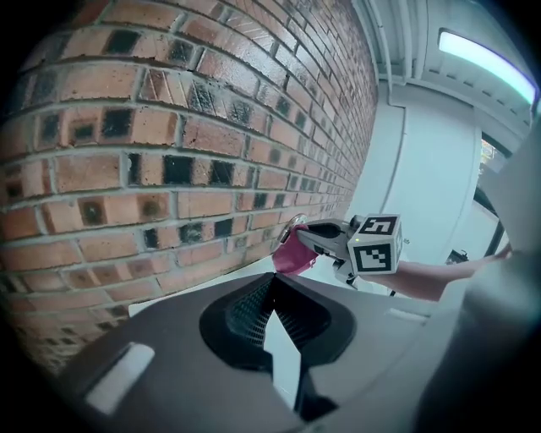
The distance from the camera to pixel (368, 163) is 122 centimetres.
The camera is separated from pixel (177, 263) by 22 centimetres.
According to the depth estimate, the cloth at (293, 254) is 27 centimetres from the camera.
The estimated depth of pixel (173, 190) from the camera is 17 centimetres.
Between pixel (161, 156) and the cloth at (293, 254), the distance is 29 centimetres.
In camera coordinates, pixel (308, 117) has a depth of 31 centimetres.
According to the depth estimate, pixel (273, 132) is 26 centimetres from the camera.
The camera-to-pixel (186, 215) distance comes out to 20 centimetres.
